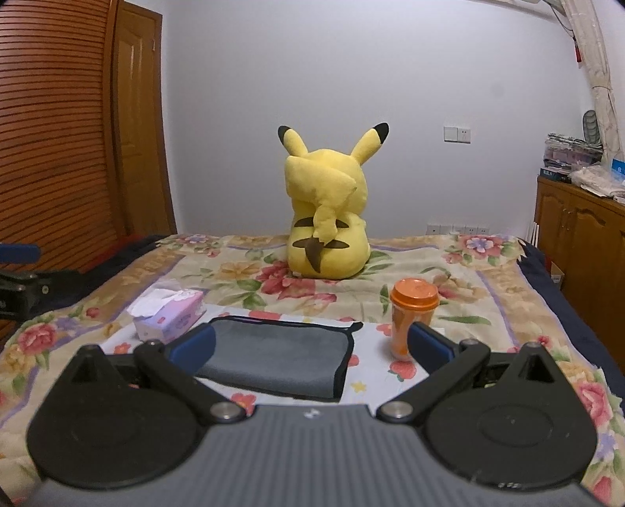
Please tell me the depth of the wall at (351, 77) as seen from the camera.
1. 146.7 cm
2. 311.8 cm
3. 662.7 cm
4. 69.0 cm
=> 1
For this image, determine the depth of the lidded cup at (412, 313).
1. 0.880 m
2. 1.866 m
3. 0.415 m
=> 3
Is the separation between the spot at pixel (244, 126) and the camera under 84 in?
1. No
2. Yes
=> 2
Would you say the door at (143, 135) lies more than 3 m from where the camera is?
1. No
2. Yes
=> 1
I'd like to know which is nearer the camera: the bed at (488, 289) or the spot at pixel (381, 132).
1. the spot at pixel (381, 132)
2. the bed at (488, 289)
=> 2
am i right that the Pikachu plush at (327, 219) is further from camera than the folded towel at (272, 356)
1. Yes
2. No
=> 1
